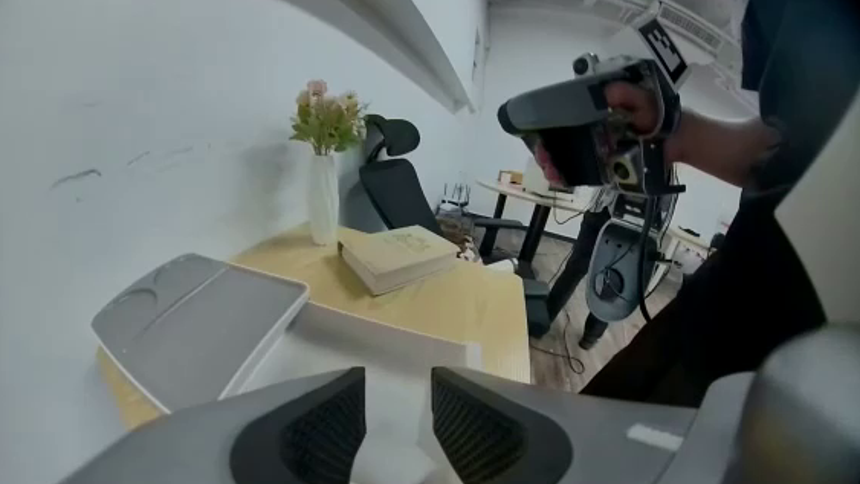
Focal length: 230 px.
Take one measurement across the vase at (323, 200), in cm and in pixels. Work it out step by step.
Real span ~ 21.7 cm
Endpoints: (323, 154), (323, 245)
Span in pixels = 245 - 154 = 91 px
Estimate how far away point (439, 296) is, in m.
0.436
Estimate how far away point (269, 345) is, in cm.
20.3
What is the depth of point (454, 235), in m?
2.475
